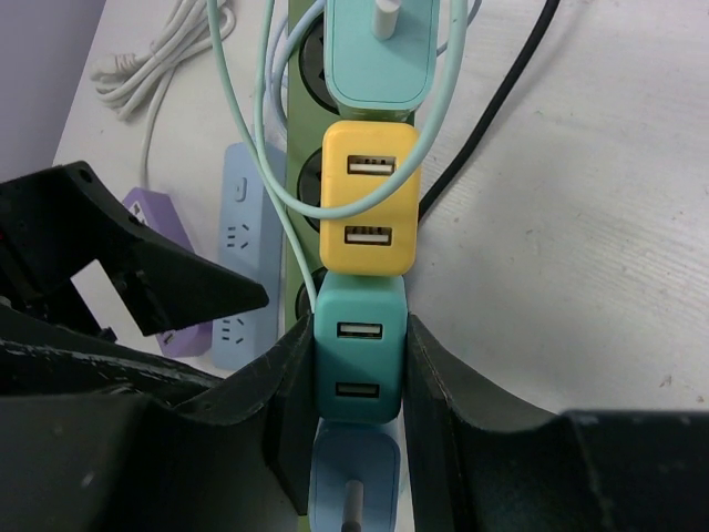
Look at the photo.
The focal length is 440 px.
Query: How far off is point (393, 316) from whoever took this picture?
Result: 12.3 centimetres.
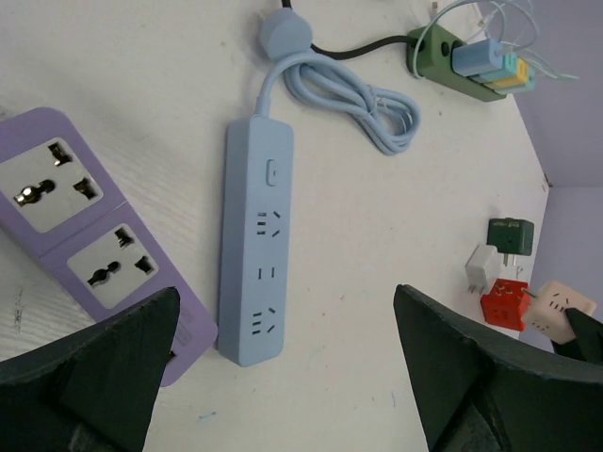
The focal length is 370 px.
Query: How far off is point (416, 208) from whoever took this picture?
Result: 45.3 centimetres.
